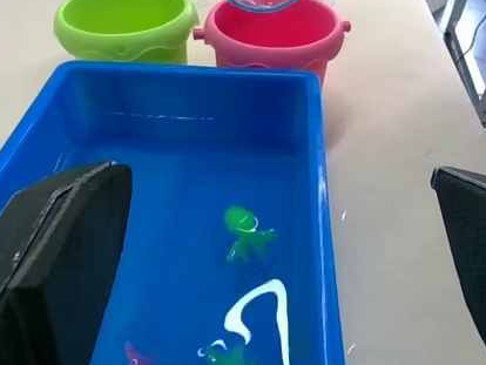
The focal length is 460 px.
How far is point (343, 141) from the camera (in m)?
0.404
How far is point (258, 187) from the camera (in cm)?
34.3
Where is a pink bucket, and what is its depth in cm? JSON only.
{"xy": [270, 35], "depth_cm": 43.2}
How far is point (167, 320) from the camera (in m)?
0.256
